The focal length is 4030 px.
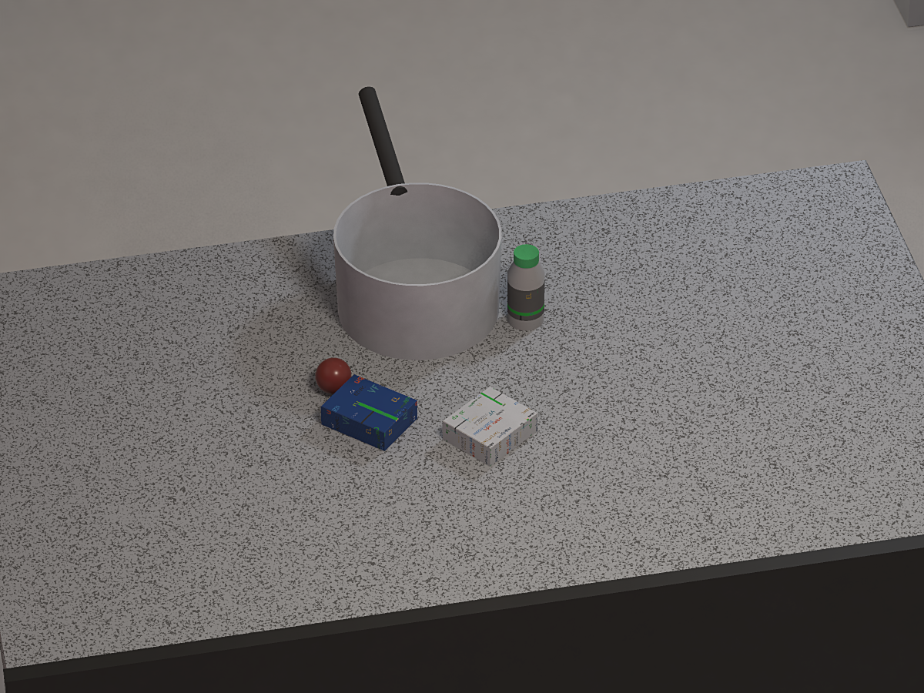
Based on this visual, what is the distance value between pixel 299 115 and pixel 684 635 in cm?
209.6

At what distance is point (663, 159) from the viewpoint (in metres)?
6.14

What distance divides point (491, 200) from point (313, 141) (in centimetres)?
31.1

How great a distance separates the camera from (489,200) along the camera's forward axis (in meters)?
6.06

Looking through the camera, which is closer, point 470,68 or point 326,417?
point 326,417

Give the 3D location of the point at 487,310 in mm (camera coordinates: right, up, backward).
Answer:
(31, 43, -4793)

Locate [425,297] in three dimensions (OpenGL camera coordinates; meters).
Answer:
(-0.043, 0.057, -4.720)

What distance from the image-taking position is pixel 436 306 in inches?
186.25

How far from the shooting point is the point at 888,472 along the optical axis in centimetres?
462.4

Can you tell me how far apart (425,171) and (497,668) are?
1.94m

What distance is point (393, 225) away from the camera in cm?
489.1

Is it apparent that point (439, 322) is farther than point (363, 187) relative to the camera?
No

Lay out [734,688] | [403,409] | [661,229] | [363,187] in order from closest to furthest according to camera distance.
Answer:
1. [734,688]
2. [403,409]
3. [661,229]
4. [363,187]

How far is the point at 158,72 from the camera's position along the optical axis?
248.70 inches

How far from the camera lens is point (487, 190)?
19.944 feet

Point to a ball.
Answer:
[332, 374]

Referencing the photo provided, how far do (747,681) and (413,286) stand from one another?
0.66m

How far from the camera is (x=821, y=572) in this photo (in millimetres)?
4283
